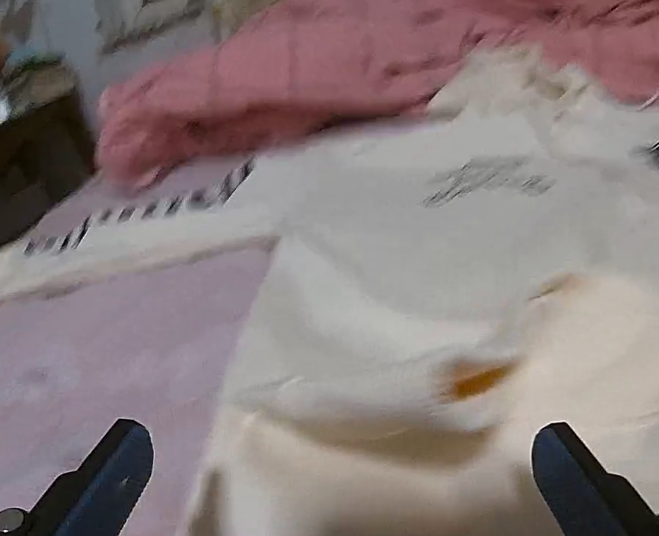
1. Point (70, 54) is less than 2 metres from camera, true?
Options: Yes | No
Yes
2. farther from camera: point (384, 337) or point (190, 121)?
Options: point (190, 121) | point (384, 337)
point (190, 121)
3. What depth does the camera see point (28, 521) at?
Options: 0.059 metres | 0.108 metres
0.059 metres
